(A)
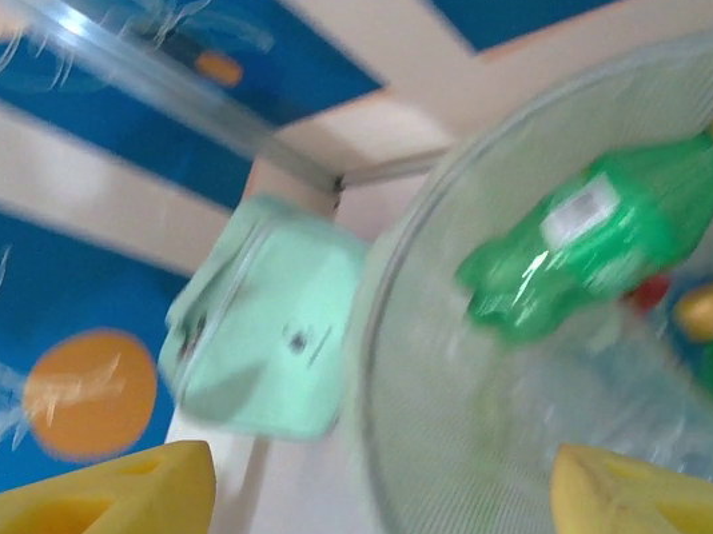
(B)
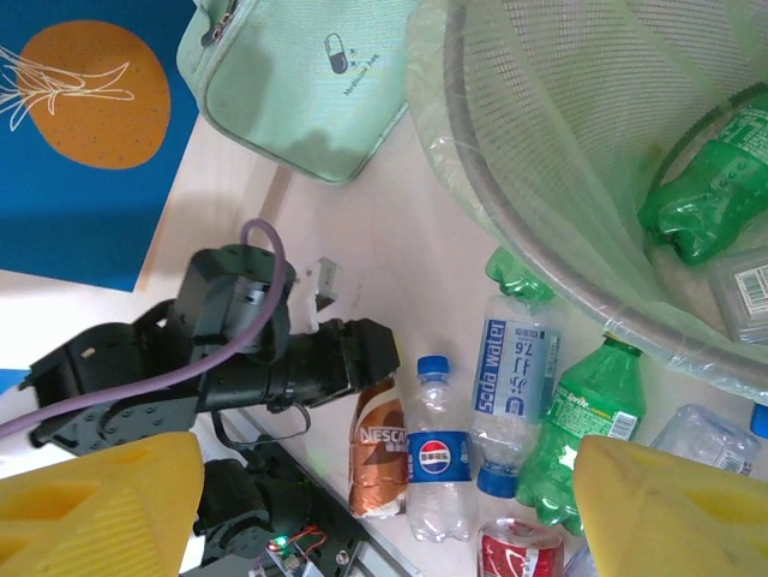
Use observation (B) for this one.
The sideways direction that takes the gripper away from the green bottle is left.
